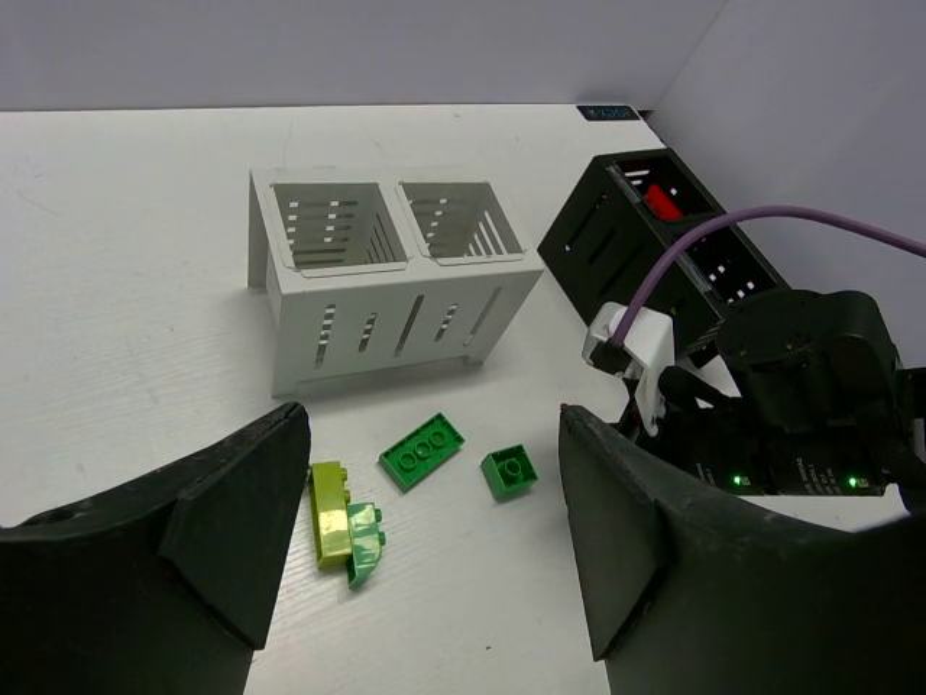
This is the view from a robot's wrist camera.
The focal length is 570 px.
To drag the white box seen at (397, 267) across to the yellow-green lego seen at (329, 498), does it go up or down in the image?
down
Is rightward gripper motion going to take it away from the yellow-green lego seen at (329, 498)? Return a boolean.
true
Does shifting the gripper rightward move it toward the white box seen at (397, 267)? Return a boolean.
false
